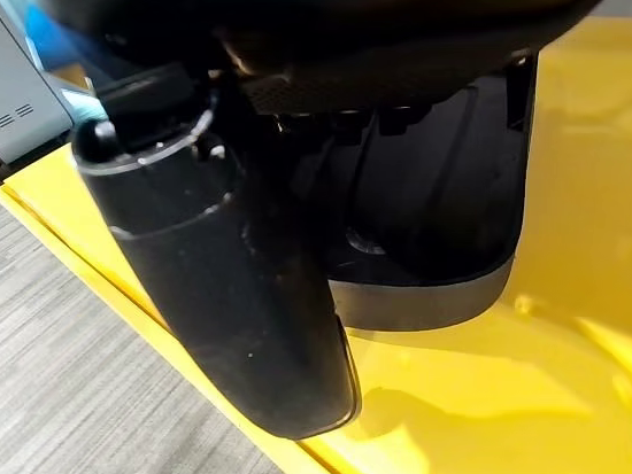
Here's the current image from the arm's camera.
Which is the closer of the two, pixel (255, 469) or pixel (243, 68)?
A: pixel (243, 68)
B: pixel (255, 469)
A

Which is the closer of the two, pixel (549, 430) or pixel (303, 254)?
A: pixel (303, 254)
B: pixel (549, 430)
A

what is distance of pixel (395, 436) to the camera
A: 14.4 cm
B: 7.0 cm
A

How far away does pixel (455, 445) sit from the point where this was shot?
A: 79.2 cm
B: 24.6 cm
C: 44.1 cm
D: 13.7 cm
D

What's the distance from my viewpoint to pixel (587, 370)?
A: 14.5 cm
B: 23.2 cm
A

